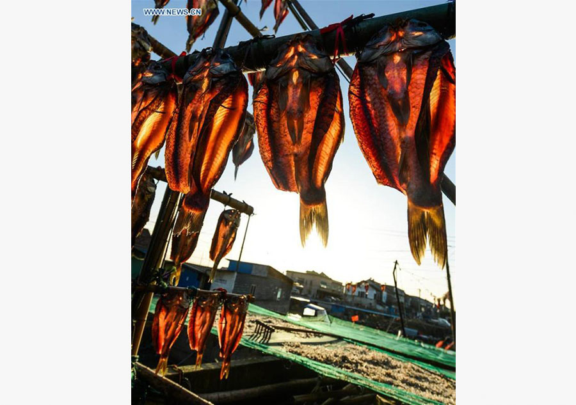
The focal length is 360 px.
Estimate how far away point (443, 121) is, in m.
1.270
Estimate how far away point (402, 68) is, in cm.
128.4
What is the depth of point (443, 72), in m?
1.276
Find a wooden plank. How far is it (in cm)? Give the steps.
Pixel: (168, 386)
Edges: (136, 370), (213, 404)
Apparent size = sqrt((213 - 136)^2 + (404 - 370)^2) = 84 px
True size: about 70.0 cm
Depth = focal length * true size / apparent size = 360 * 70.0 / 84 = 300.0 cm
